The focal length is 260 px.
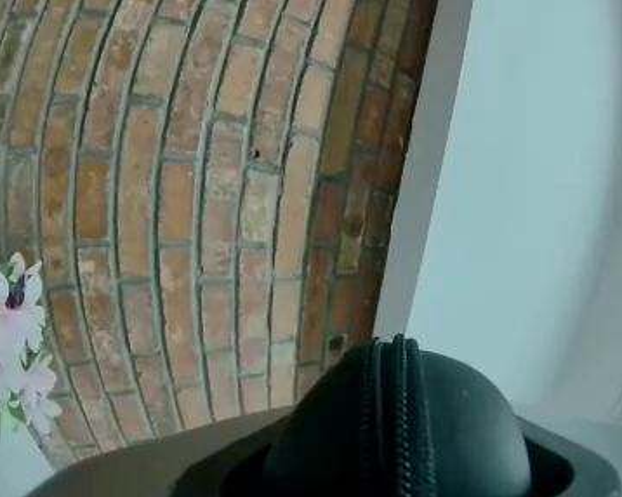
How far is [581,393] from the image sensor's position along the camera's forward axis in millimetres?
989

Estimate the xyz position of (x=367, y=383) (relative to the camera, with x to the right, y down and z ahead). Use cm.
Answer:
(1.9, 5.2, 9.1)

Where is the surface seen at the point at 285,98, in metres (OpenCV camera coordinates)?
(-0.048, -0.231, 0.396)

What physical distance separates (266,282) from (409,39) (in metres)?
0.538

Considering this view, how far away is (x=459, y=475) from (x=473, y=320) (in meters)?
0.548

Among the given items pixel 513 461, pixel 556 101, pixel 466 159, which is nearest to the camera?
pixel 513 461

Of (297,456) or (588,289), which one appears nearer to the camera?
(297,456)

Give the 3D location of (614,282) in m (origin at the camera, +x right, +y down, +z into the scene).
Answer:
(1.806, 0.168, 0.909)

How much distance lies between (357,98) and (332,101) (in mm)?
48

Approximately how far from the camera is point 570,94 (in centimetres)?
46.3

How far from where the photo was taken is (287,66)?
15.10 inches

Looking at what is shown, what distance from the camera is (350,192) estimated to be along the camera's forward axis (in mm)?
474

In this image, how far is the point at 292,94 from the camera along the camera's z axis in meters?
0.398

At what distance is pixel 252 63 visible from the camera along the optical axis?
36.6 centimetres

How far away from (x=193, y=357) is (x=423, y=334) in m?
0.405

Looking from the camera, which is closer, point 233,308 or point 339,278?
point 233,308

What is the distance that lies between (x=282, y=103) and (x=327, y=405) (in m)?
0.419

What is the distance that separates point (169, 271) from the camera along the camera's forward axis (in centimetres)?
39.4

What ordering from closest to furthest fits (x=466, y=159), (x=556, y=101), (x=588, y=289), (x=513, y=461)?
(x=513, y=461) < (x=466, y=159) < (x=556, y=101) < (x=588, y=289)

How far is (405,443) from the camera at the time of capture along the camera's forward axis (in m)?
0.067

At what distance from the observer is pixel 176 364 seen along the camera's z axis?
0.422m

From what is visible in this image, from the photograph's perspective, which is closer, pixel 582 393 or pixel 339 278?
pixel 339 278

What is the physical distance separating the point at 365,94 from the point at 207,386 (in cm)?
59.0
